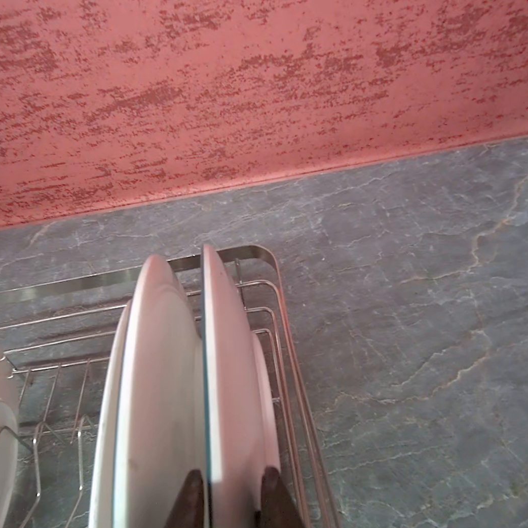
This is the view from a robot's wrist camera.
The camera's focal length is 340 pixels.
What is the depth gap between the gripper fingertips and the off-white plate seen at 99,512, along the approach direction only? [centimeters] Looking down the gripper's axis, the fingertips are behind the off-white plate seen at 99,512 by 0.6 centimeters.
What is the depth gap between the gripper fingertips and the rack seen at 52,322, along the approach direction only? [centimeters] Looking down the gripper's axis, the fingertips are behind the rack seen at 52,322 by 28.6 centimeters.
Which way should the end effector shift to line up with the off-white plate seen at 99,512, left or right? The lateral correction needed for the off-white plate seen at 99,512 is to the left.
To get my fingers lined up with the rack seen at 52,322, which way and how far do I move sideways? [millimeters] With respect to the gripper tips, the lateral displacement of the rack seen at 52,322 is 201 millimeters left.
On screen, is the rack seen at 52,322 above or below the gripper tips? In the picture, the rack seen at 52,322 is above the gripper tips.
